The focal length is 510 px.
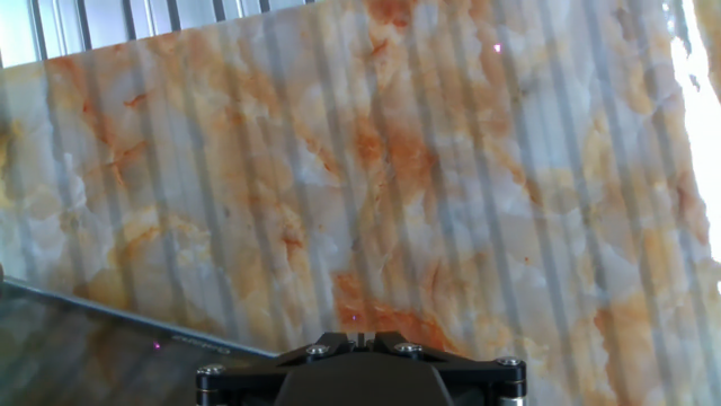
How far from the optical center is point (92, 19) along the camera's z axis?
45.4 centimetres

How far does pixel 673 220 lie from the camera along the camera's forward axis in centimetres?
45.2

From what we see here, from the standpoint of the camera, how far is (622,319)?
449 millimetres

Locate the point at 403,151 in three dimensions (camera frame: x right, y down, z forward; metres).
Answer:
(0.035, -0.052, 0.451)

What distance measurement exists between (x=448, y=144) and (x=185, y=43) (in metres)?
0.251

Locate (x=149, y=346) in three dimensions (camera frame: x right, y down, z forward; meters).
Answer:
(-0.187, 0.118, 0.444)

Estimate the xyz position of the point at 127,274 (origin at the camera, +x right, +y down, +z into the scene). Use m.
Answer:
(-0.207, 0.056, 0.445)

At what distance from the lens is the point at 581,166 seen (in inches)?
17.81

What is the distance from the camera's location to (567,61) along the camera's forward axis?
0.455 m

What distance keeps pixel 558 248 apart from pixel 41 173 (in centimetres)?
46.0

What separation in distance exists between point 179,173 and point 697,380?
492 mm

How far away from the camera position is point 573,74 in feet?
1.492

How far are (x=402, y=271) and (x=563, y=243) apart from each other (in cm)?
14.4

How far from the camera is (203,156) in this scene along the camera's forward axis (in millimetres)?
450

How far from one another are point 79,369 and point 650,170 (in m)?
0.530

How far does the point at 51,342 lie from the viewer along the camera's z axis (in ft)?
1.452

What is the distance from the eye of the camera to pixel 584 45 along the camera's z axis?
0.456 metres

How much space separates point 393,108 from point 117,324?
306 millimetres
